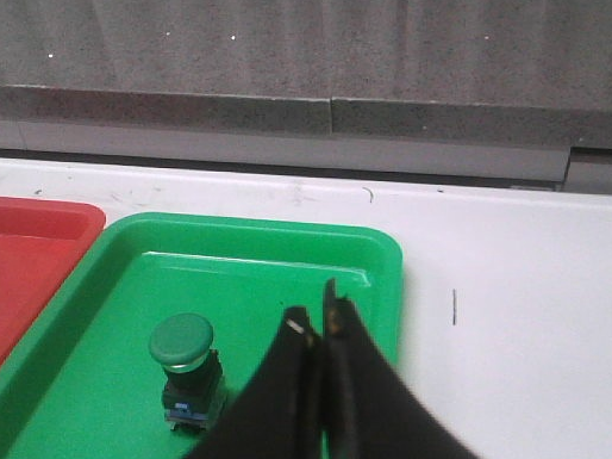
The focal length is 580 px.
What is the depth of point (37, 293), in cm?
45.0
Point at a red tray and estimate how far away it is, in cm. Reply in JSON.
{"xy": [5, 253], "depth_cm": 54.2}
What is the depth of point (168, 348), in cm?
34.0
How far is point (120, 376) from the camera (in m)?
0.42
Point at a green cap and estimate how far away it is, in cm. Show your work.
Location: (182, 339)
Endpoints: (150, 339), (212, 339)
Span in pixels = 212 − 150 = 62 px
True span ≈ 3.6 cm
Distance from the camera = focal length × true span / span in pixels = 580 × 3.6 / 62 = 33.7 cm
